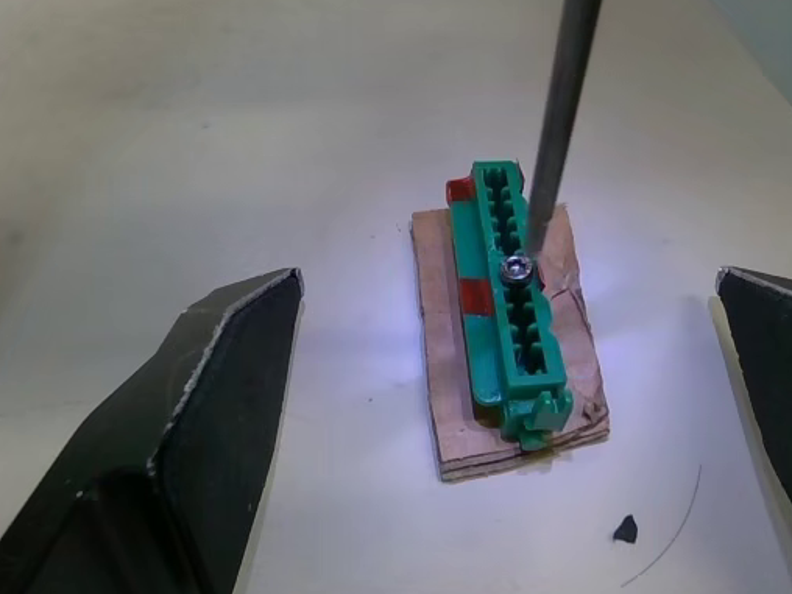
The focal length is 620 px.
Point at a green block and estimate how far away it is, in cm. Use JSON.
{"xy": [513, 351], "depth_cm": 8.5}
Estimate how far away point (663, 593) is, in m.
0.077
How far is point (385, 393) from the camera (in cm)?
9.5
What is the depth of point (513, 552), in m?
0.081
